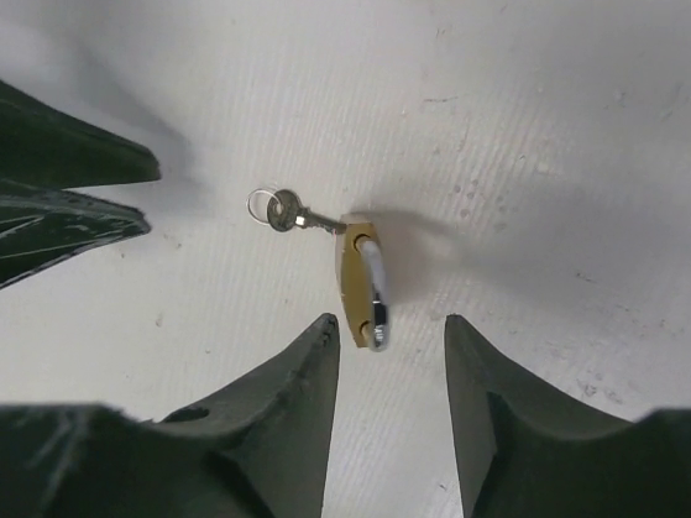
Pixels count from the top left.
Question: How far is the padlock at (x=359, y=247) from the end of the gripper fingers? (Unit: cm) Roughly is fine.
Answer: 4

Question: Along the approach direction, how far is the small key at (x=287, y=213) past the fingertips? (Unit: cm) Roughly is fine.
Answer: 8

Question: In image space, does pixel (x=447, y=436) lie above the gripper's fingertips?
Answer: no

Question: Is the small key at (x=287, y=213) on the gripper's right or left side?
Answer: left

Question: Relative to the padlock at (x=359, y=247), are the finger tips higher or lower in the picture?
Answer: lower

